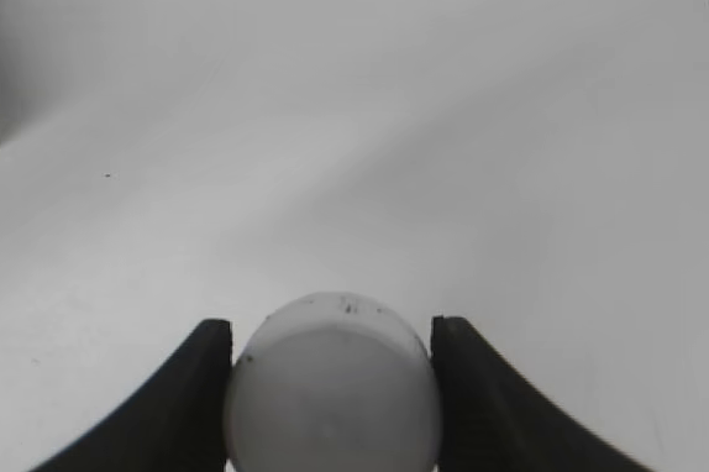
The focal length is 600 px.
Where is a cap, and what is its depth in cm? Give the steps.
Location: (334, 424)
Opposite edges: (224, 411), (440, 411)
Size in the image = 440 - 224 = 216 px
Actual size ≈ 3.8 cm
Depth = focal length × actual size / size in the image = 600 × 3.8 / 216 = 10.6 cm
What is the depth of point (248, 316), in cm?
30.9
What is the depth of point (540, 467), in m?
0.071
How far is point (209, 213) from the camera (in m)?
0.303
